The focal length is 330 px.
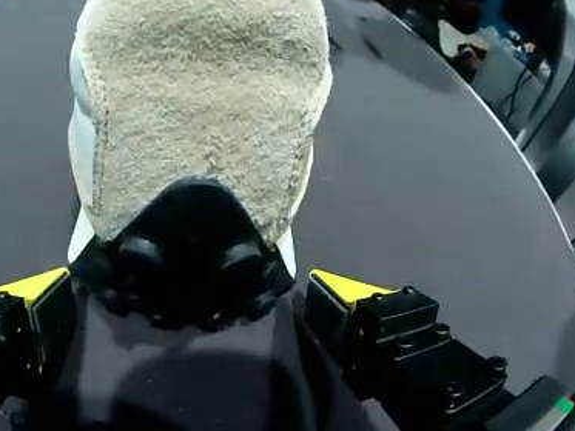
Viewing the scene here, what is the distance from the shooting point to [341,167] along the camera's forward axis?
0.193 meters

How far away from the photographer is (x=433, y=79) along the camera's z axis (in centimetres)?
32.7

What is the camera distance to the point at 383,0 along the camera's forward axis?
2.374 meters

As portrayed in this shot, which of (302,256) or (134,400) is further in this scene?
(302,256)

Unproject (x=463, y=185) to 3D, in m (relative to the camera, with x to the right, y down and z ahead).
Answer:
(0.136, -0.016, 0.223)

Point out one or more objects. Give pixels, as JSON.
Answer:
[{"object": "shoe", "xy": [202, 85]}]

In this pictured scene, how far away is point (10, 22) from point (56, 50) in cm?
10.9

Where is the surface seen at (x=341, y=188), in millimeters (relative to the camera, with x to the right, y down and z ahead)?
(31, -14, 183)

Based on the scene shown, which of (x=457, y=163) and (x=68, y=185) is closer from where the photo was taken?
(x=68, y=185)

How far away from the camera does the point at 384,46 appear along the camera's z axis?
33.9cm

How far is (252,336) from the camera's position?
0.408 feet

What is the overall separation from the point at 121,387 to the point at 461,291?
174 mm

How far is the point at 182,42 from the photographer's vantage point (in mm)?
62

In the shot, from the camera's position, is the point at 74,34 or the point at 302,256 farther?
the point at 74,34

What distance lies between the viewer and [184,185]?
7.6 cm

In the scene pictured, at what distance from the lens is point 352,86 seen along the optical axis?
10.02 inches

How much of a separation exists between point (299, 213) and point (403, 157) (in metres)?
0.100

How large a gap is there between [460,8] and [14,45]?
12.974 ft
